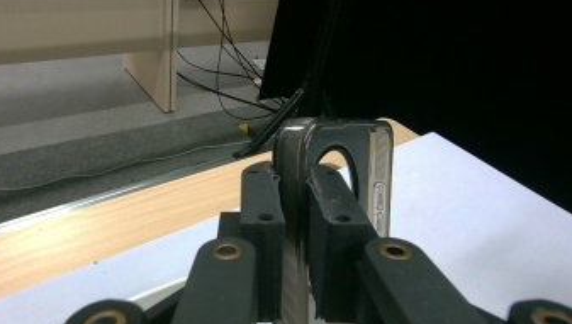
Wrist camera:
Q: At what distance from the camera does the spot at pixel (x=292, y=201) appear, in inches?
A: about 4.3 inches
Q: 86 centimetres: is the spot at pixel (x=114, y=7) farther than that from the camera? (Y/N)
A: Y
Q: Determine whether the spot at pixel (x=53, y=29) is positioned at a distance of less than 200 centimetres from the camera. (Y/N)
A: Y
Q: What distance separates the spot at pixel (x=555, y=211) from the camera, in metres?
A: about 0.564 metres
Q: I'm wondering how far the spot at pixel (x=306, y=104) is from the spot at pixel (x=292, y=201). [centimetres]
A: about 153.4 centimetres
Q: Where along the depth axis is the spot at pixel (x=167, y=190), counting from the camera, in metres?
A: about 0.463 metres
